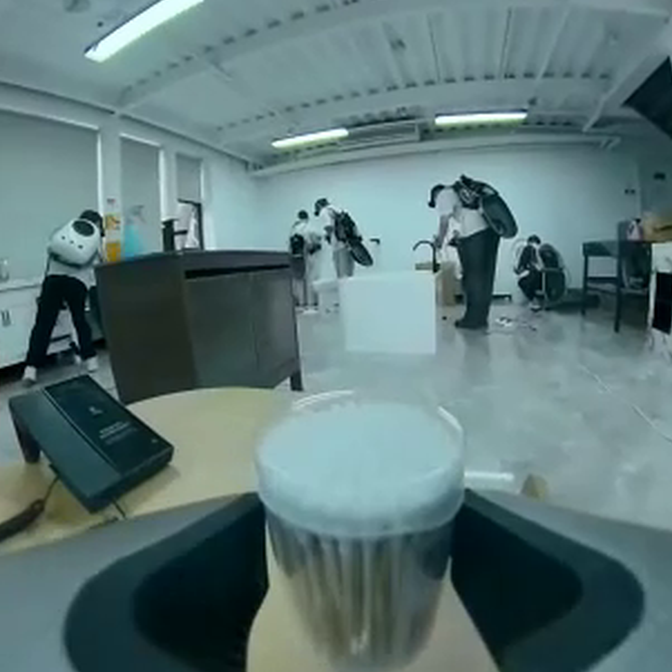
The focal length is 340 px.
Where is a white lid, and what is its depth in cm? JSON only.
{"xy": [351, 467], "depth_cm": 7.1}
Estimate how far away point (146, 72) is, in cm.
265.8
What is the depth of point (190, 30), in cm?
218.0
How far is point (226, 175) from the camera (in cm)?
507.9
